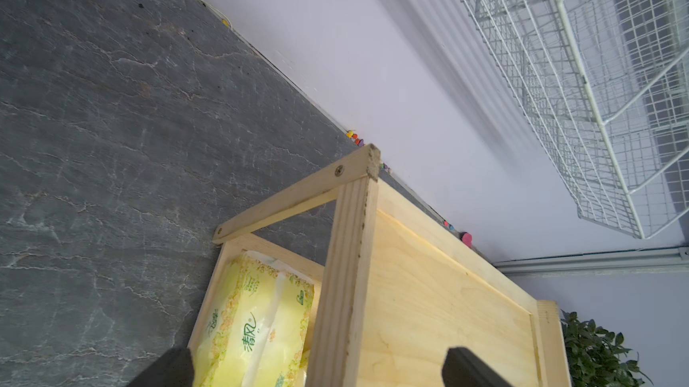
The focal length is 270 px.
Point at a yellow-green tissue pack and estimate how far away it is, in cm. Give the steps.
Location: (247, 356)
Opposite edges: (204, 330), (302, 349)
Apparent size = sqrt((302 - 204)^2 + (349 - 330)^2) = 100 px
Physical size: about 9.7 cm
Depth = focal length * physical size / apparent size = 270 * 9.7 / 100 = 26.2 cm
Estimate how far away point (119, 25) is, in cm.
29.2
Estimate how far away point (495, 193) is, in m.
0.58
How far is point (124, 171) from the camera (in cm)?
26.7
